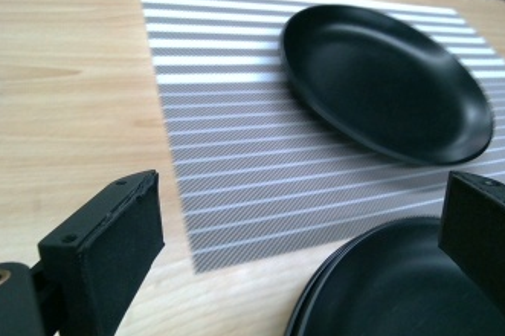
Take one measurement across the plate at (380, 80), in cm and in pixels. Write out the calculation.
Physical size ≈ 20.8 cm
Edges: (286, 28), (487, 143)
Size in the image = √((487 − 286)² + (143 − 28)²) = 232 px
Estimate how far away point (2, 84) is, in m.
0.221
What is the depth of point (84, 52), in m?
0.257
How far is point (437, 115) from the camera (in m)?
0.325
